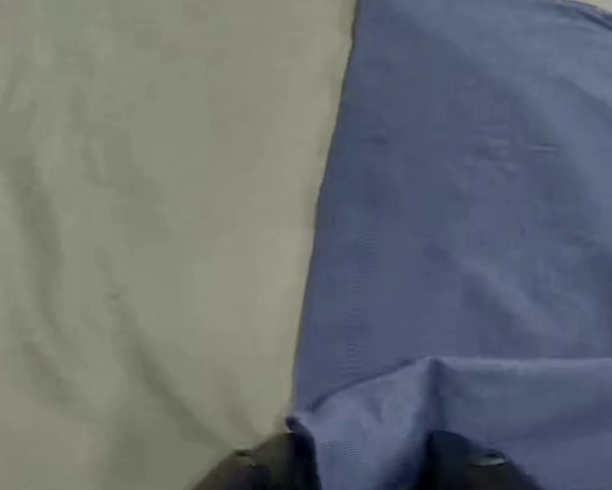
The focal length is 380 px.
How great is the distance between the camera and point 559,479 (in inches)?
3.99

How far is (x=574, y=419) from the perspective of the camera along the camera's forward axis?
4.19 inches

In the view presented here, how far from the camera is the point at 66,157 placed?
0.17 meters

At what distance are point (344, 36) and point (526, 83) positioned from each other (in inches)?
4.55

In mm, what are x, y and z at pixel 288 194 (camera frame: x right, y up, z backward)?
(-7, 20, -153)

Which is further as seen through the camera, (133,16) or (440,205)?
(133,16)

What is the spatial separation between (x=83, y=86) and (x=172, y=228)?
15.1cm

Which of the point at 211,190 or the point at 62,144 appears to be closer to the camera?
the point at 211,190

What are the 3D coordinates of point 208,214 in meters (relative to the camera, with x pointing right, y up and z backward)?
(-0.039, 0.012, -0.149)

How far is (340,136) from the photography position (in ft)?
0.55

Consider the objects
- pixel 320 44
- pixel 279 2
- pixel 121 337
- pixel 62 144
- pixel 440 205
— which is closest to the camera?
pixel 121 337

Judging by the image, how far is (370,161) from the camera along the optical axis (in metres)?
0.16

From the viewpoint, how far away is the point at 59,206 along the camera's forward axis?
158mm

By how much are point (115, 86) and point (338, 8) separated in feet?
0.53

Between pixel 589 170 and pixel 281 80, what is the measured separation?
168 mm

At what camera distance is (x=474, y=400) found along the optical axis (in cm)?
11.2

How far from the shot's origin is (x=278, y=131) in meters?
0.17

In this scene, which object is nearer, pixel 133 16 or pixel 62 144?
pixel 62 144

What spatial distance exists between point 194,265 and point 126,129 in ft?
0.31

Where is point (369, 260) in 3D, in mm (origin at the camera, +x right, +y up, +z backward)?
(24, -6, -140)

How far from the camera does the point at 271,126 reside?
17.3 centimetres

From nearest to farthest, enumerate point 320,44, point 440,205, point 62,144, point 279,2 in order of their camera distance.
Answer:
point 440,205
point 62,144
point 320,44
point 279,2

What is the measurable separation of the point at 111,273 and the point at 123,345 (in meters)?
0.03
